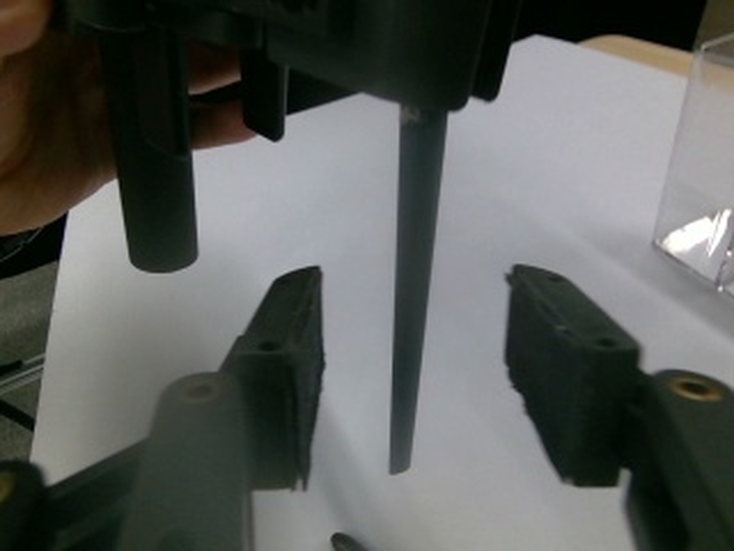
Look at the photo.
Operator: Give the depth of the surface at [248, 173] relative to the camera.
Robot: 40.0cm
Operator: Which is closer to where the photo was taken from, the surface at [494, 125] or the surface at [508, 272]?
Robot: the surface at [508, 272]
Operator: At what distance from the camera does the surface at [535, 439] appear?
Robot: 19.0cm
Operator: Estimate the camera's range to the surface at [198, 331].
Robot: 26.9cm
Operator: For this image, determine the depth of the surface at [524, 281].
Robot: 9.4cm
